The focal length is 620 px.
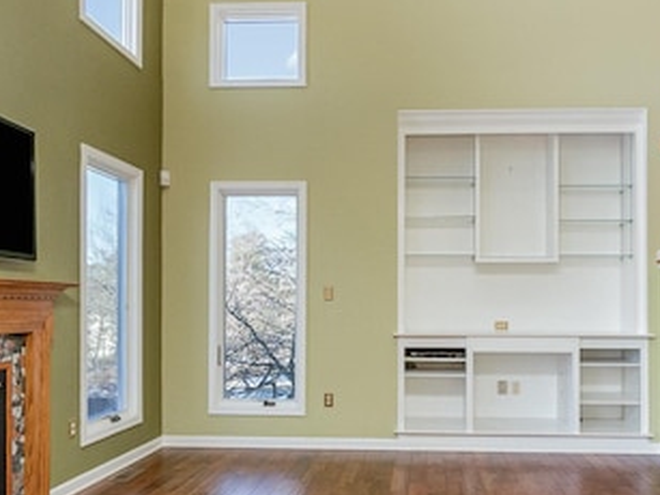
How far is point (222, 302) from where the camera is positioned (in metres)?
5.66

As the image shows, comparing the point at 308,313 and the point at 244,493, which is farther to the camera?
the point at 308,313

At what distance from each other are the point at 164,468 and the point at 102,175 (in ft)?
7.30

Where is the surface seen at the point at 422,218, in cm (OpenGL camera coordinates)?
(89, 26, -586)

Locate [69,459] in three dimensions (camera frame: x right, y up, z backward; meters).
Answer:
(-1.65, -1.38, -4.16)

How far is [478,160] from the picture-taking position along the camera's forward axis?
18.0ft

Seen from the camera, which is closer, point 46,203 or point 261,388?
point 46,203

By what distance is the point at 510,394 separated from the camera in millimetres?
5509

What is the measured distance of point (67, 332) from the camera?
4261mm

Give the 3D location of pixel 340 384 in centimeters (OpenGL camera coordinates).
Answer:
(11, -120, -536)

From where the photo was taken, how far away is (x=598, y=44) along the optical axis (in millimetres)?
5337

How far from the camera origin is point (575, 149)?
567 centimetres

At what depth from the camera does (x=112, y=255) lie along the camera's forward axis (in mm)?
5034

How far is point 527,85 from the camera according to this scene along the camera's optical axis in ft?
17.8

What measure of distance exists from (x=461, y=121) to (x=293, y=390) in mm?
2780

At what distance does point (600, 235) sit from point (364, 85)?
2532 mm

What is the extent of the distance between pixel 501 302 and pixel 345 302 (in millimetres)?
1463

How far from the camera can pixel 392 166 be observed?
218 inches

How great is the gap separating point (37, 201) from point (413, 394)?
11.0 feet

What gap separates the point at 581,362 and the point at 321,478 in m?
2.48

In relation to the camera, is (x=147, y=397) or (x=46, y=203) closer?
(x=46, y=203)
